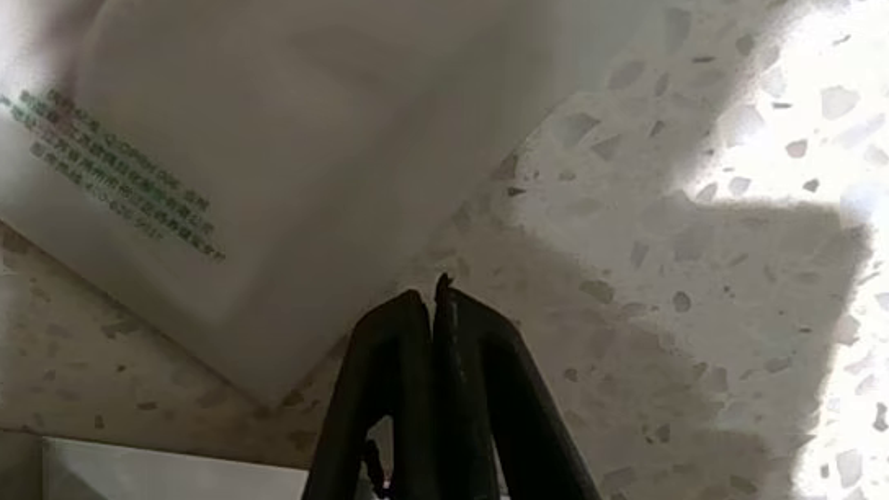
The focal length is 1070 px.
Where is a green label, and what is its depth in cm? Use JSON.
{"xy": [77, 146], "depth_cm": 11.9}
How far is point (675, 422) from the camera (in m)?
0.138
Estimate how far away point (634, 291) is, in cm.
12.7
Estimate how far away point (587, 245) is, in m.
0.124
